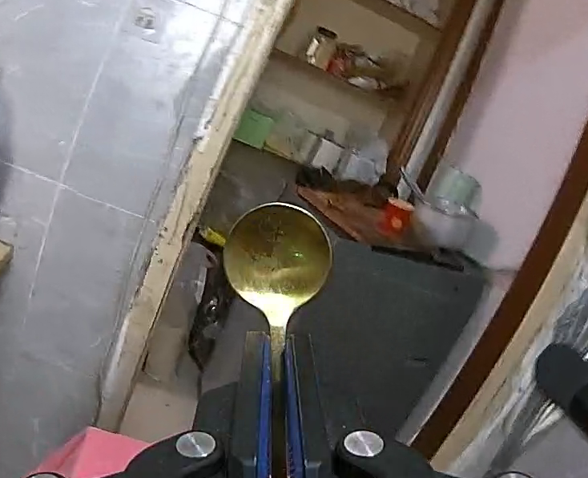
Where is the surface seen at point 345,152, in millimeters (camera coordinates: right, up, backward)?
(210, 346, -1974)

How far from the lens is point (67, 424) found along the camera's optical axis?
30.46 inches

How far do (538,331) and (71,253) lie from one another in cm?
84.4

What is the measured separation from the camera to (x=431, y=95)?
6.246ft

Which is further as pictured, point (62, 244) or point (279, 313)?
point (62, 244)

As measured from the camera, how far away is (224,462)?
3.14 inches

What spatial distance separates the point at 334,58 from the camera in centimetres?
191.8

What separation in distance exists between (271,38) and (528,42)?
4.055 feet

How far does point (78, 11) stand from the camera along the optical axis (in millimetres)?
572

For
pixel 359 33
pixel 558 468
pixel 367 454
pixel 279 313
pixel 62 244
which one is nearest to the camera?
pixel 367 454

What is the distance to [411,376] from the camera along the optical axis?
1.33 metres

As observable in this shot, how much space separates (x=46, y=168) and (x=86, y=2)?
0.24 metres

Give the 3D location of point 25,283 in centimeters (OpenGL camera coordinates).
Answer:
(-41.1, -7.2, -67.9)

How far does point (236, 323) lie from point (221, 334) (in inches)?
6.16

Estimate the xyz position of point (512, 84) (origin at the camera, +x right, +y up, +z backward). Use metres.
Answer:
(0.744, 0.514, -1.503)

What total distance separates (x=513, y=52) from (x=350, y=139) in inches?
30.86

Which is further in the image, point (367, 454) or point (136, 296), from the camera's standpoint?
point (136, 296)

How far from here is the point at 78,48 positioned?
58.9 cm

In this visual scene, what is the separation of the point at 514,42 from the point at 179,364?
5.574ft

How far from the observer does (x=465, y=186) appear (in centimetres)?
152.2

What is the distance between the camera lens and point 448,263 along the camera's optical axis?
127.0 cm

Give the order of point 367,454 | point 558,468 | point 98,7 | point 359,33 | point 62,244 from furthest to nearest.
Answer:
point 359,33, point 558,468, point 62,244, point 98,7, point 367,454

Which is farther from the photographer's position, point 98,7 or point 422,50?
point 422,50
